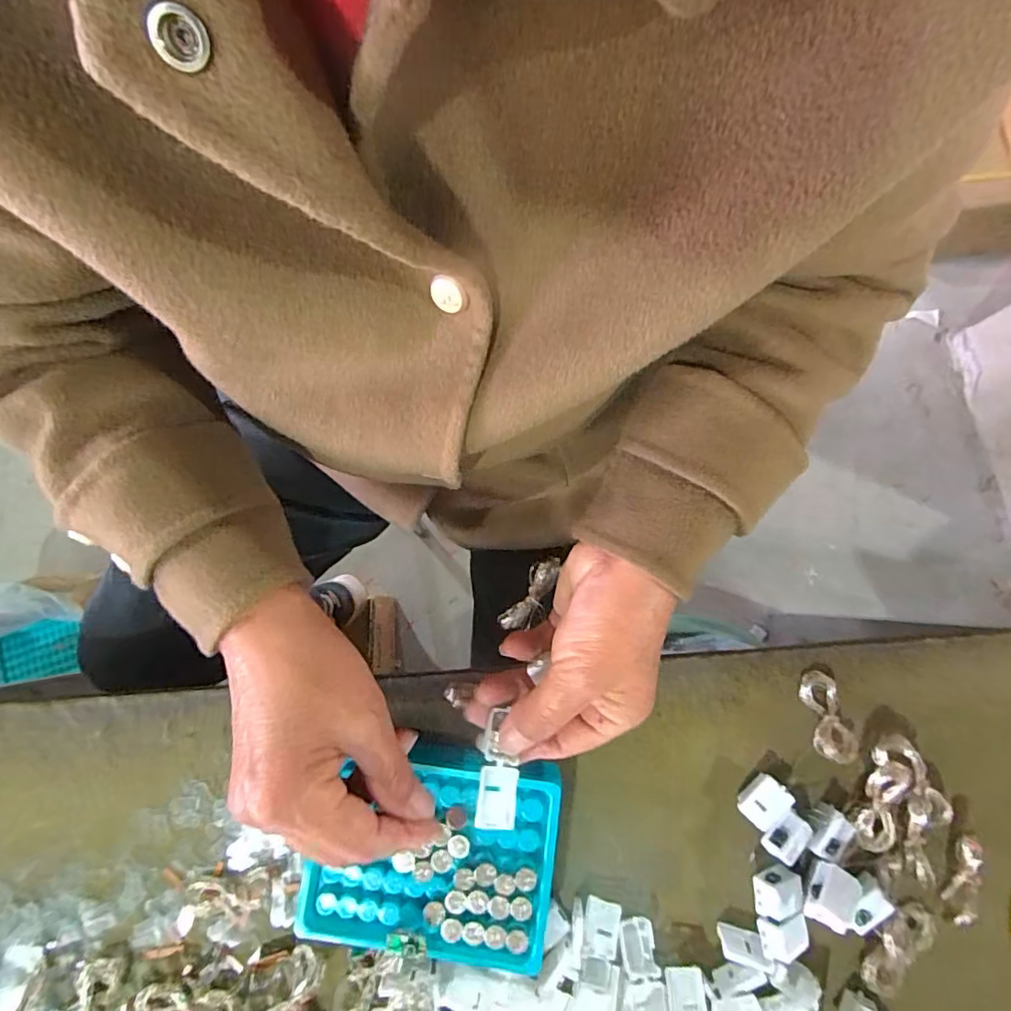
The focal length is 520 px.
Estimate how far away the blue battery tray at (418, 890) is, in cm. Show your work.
Endpoints: (304, 861), (551, 902)
True size ~ 14.2 cm
Size in the image = sqrt((551 - 304)**2 + (902 - 861)**2) = 250 px
Depth = focal length * true size / size in the image = 520 * 14.2 / 250 = 29.5 cm
